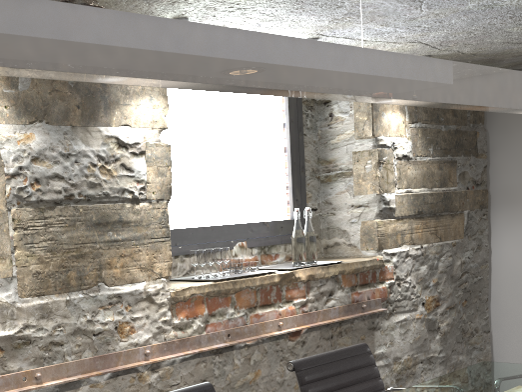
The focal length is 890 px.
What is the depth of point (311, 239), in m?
4.57
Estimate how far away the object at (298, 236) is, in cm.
454.4
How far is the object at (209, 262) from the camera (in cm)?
415.9
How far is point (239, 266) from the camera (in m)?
4.28
